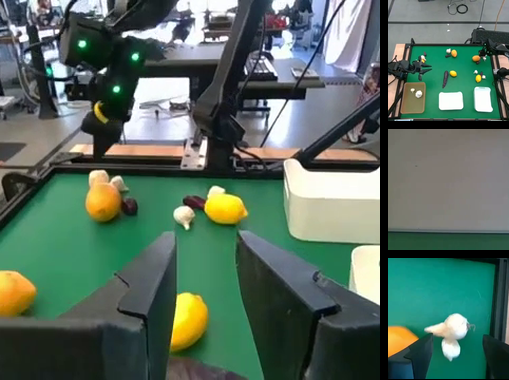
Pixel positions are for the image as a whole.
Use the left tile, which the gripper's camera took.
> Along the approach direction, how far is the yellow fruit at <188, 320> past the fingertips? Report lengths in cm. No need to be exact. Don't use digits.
nineteen centimetres
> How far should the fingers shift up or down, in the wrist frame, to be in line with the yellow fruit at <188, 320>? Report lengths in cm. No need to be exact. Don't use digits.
nineteen centimetres down
